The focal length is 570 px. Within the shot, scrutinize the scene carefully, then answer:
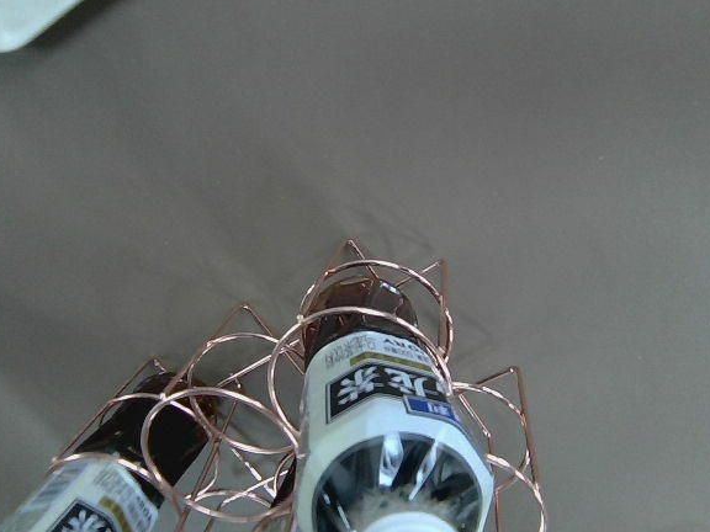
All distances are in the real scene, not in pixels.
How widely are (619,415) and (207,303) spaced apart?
0.984 feet

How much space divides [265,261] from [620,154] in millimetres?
222

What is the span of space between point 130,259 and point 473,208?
0.742 feet

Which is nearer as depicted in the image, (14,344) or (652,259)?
(652,259)

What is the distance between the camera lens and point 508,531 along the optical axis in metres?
0.465

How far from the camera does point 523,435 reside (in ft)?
1.370

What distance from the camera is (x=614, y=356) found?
1.247 feet

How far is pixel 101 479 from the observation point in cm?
30.5

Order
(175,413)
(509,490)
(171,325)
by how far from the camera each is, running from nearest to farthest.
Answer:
1. (175,413)
2. (171,325)
3. (509,490)

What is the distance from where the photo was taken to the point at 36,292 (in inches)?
15.74

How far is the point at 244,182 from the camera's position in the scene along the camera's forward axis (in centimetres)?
34.9

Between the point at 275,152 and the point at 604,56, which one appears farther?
the point at 275,152

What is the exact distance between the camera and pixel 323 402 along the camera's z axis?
7.78 inches

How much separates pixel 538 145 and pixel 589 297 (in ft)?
0.351

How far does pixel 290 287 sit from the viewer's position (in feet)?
1.243

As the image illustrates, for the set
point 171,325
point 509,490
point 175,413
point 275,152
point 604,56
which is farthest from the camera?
point 509,490

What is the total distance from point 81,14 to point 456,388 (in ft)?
1.065

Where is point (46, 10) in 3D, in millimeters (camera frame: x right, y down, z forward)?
(-168, -139, 312)

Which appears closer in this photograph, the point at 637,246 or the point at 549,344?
the point at 637,246

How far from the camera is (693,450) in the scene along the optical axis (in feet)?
1.342

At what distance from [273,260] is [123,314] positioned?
119 millimetres

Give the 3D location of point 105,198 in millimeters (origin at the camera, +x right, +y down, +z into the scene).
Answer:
(-157, -42, 362)

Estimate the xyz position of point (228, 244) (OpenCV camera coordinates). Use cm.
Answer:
(-8.2, -1.4, 36.9)
